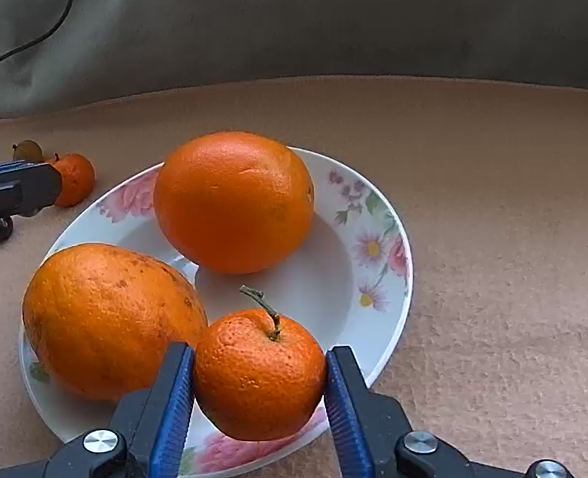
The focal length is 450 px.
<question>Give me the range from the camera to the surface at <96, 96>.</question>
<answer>Approx. 349 mm</answer>
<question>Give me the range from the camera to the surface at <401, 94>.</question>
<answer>Approx. 299 mm</answer>
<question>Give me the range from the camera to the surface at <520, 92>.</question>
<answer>Approx. 284 mm</answer>
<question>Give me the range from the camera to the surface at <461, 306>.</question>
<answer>Approx. 188 mm</answer>
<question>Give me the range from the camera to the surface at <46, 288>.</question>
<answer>Approx. 137 mm</answer>
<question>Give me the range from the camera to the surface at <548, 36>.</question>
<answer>Approx. 256 mm</answer>
